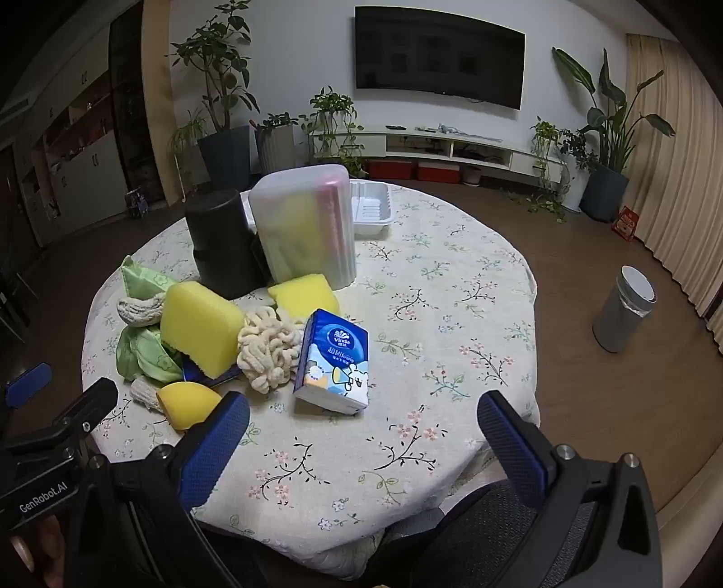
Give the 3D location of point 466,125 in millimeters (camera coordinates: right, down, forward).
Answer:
(826, -1503, 1719)

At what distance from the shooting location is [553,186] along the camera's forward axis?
1733 millimetres

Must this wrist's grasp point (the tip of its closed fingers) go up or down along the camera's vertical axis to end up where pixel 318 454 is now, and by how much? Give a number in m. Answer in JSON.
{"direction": "down", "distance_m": 0.065}

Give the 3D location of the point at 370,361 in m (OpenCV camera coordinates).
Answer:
(0.007, 0.042, 0.242)

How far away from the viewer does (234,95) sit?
1.347 metres

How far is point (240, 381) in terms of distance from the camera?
224mm

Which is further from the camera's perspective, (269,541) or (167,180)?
(167,180)

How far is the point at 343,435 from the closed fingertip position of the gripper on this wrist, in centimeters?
8.3

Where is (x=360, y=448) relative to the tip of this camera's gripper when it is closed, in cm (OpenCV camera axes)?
(-0.2, 6.1, 5.5)

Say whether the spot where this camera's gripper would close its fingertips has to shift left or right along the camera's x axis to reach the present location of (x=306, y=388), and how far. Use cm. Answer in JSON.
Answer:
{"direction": "left", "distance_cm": 3.8}

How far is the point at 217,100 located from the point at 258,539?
2.364 m

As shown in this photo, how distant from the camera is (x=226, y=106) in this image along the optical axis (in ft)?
4.472

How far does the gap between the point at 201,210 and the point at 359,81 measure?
2.067 meters

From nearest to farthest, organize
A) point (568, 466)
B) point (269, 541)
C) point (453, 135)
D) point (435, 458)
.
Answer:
point (568, 466) → point (269, 541) → point (435, 458) → point (453, 135)

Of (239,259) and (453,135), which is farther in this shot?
(453,135)

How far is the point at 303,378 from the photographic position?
0.583 ft

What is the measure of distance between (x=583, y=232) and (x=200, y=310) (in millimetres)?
2303

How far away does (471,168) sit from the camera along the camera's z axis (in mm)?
1827

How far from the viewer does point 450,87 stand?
1.496 m

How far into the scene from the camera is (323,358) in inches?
7.55

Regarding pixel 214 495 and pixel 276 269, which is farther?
pixel 276 269

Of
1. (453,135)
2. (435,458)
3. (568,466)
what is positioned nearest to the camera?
(568,466)

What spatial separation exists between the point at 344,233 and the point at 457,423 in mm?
208

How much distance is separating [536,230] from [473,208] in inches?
17.24

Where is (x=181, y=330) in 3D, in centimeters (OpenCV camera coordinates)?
(-13.7, 1.2, 17.7)

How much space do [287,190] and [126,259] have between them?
166 mm

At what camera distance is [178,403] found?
16.9cm
